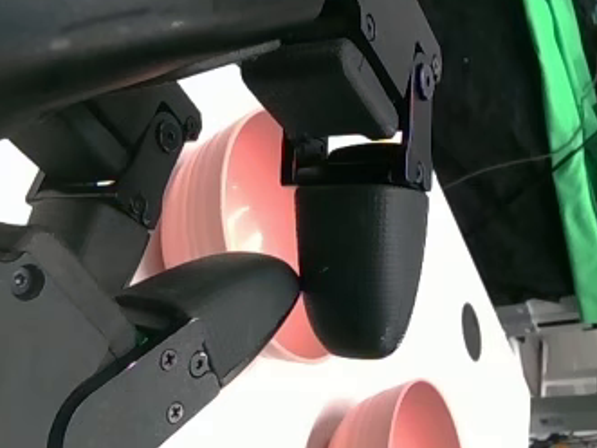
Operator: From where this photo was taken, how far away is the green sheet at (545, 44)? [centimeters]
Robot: 93.2
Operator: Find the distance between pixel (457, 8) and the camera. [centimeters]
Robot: 92.2
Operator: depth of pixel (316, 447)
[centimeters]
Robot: 42.2
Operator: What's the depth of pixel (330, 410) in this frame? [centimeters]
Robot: 44.6
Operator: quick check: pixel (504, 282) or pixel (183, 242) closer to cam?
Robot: pixel (183, 242)
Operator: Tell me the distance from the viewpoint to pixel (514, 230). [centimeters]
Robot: 110.8
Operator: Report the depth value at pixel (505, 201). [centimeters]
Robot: 107.9
